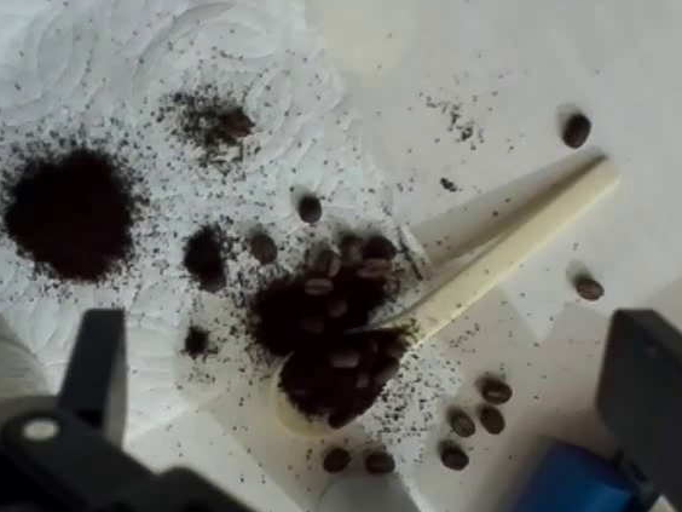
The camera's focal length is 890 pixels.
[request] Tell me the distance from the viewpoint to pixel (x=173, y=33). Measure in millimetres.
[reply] approximately 281 millimetres
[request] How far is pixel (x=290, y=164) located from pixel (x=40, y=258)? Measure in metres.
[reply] approximately 0.092 metres
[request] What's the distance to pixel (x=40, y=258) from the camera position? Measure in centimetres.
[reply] approximately 29.4 centimetres
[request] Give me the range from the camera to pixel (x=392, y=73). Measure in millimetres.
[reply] approximately 300 millimetres
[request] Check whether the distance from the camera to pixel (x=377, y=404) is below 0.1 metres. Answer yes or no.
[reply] no
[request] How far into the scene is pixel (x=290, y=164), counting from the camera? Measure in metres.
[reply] approximately 0.301 metres
